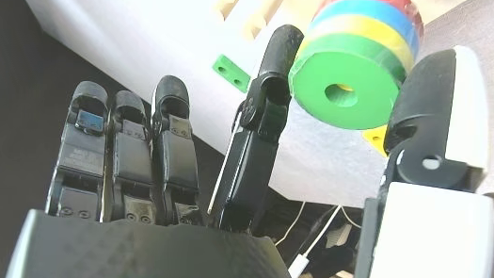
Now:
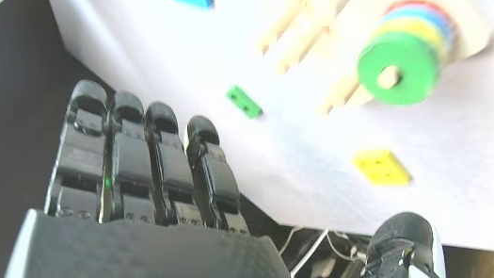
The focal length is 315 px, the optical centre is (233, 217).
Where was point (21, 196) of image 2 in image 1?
[14, 192]
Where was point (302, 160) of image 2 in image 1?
[306, 135]
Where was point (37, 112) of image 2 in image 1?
[19, 101]
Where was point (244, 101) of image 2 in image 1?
[233, 73]
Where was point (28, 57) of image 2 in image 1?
[1, 42]
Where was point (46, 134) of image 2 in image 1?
[32, 124]
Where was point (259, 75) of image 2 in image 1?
[246, 41]
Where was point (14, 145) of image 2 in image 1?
[0, 139]
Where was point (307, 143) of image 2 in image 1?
[310, 117]
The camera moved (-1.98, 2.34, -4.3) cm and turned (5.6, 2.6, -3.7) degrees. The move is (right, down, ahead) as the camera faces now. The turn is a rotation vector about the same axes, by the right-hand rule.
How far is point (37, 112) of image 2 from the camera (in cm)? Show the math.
Match in image 1: (19, 101)
Lens distortion: too large to triangulate
Depth ≈ 63.3 cm
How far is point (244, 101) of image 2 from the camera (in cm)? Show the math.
Match in image 1: (233, 73)
Lens distortion: small
Without the rotation = (233, 73) rotated by (-5.6, -2.6, 3.7) degrees = (227, 109)
Disparity in x = 227 - 244 = -17 px
Pixels from centre = 227 - 233 = -6 px
Depth = (focal length * move right - pixels from centre * move ahead) / disparity = (315 * (-1.98) - (-6) * (-4.3)) / (-17) = (-623.7 - 25.8) / (-17) = -649.5 / (-17) = 38.2 cm
